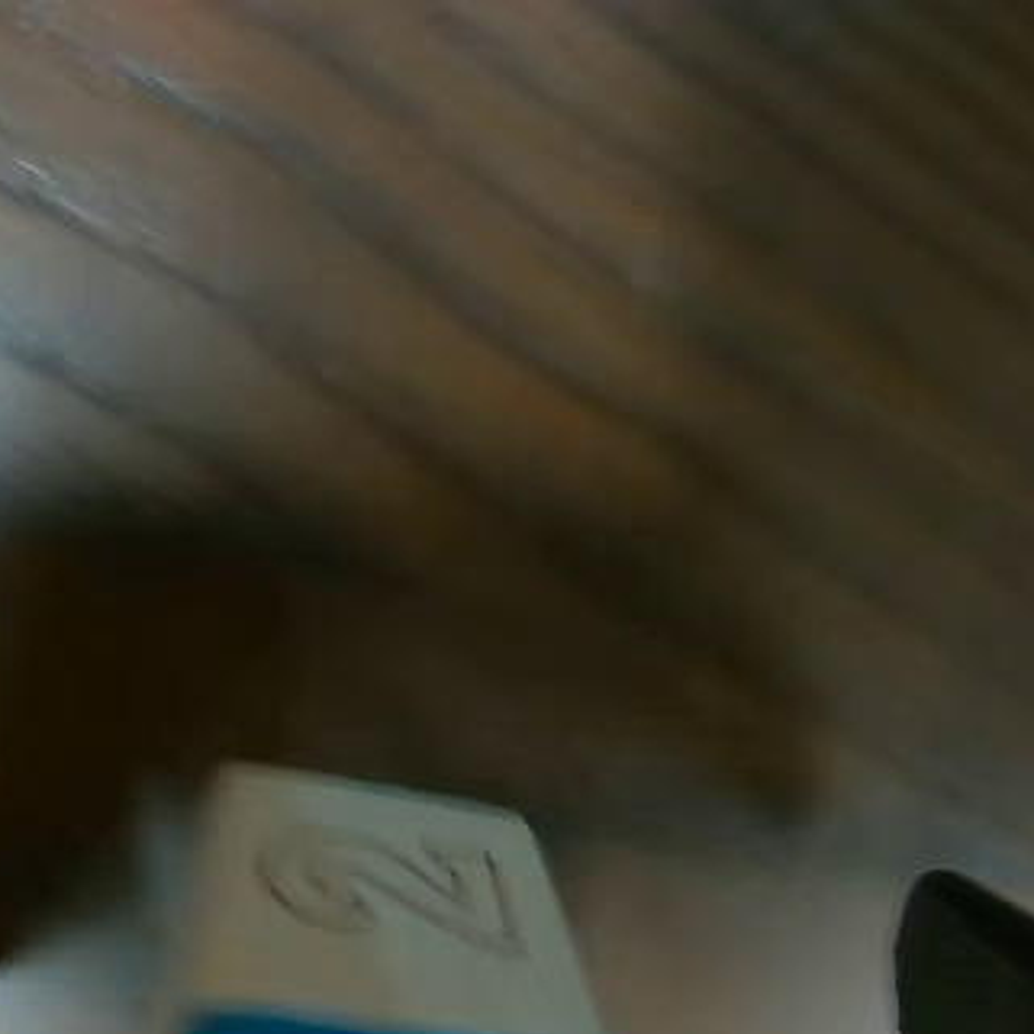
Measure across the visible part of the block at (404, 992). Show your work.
Real size ≈ 2.9 cm
Edge pixels: (185, 958), (599, 1024)
Size in the image = √((599 − 185)² + (1024 − 958)²) = 419 px
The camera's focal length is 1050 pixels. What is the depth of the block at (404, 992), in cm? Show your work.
Distance from the camera = focal length × real size / size in the image = 1050 × 2.9 / 419 = 7.3 cm
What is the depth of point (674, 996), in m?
0.108
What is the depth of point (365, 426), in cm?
8.6
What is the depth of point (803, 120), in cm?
8.1
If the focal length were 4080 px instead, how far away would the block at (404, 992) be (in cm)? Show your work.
Distance from the camera = focal length × real size / size in the image = 4080 × 2.9 / 419 = 28.2 cm
